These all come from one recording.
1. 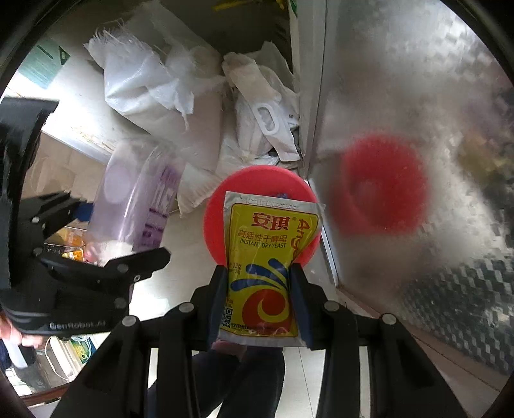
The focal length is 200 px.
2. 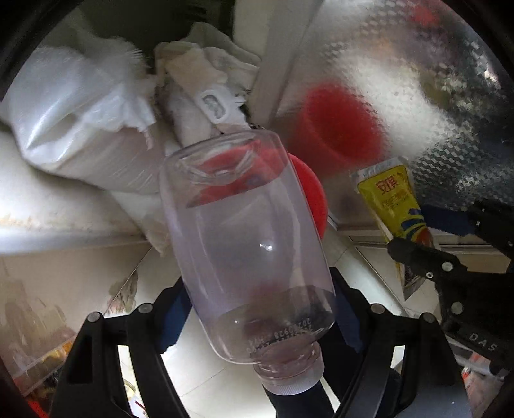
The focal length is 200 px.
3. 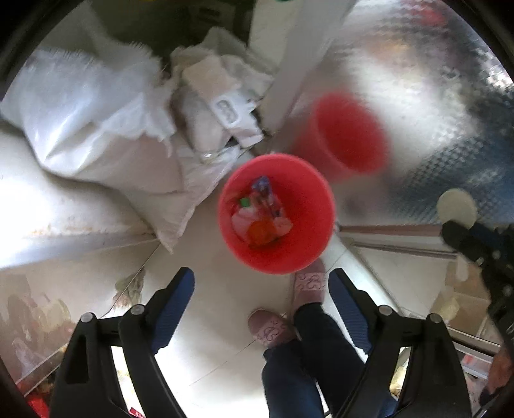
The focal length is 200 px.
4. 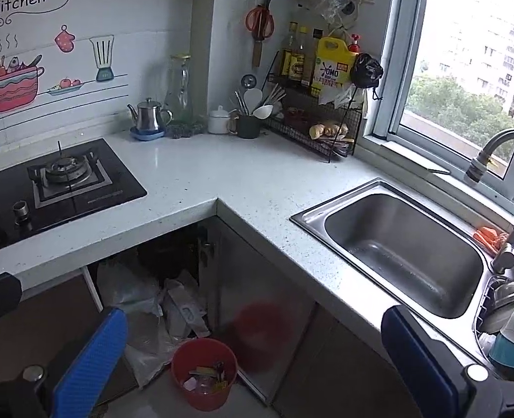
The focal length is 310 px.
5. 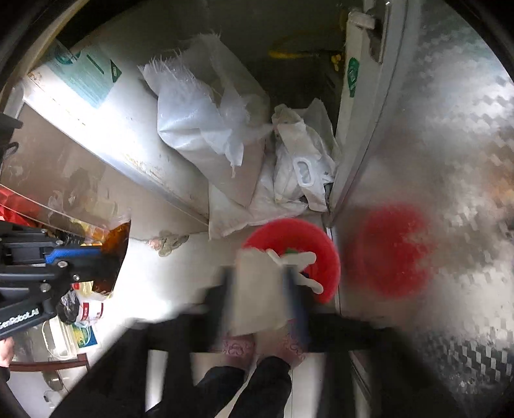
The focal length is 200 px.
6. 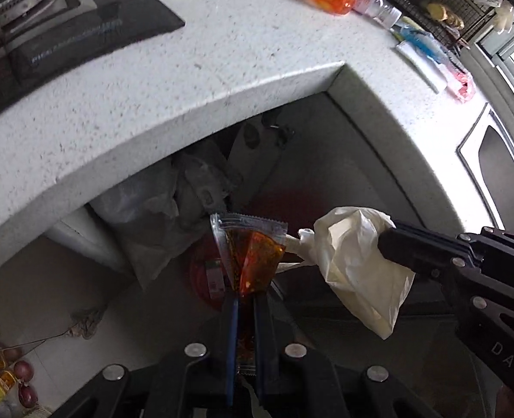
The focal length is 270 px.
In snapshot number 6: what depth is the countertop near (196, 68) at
It's 17.9 centimetres away.
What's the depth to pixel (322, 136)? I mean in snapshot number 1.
Its depth is about 24.4 centimetres.
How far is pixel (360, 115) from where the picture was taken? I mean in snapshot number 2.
I'd say 18.8 centimetres.
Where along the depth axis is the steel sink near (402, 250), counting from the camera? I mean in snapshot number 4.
71.9 centimetres from the camera.
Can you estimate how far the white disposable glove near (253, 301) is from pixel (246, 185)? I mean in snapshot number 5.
Close to 34.5 centimetres.
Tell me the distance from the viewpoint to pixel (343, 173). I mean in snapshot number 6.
It's 33.5 centimetres away.
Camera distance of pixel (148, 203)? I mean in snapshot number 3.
Depth: 37.3 centimetres.
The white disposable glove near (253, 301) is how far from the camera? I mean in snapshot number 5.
That's 9.6 centimetres.
